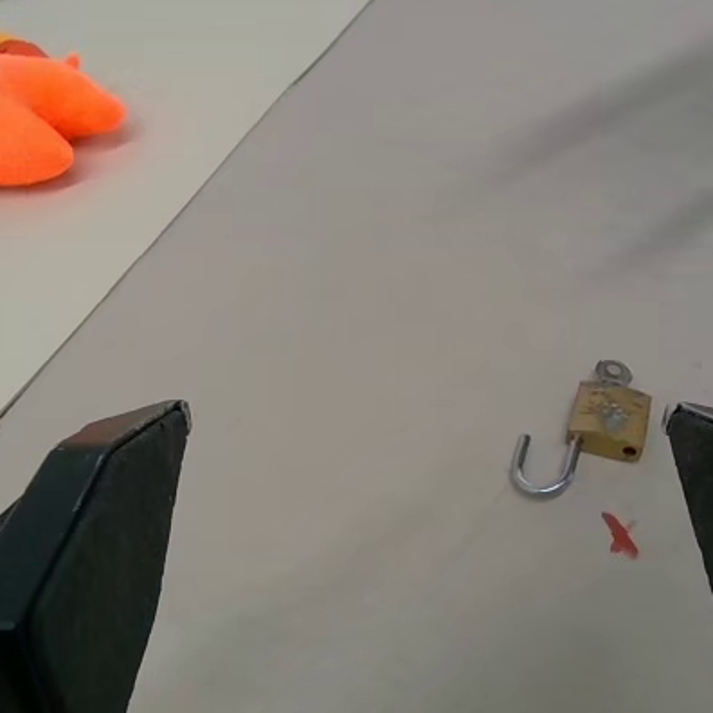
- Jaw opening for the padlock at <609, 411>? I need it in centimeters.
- 2.4 centimeters.
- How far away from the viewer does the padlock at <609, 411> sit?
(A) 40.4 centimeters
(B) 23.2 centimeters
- (B)
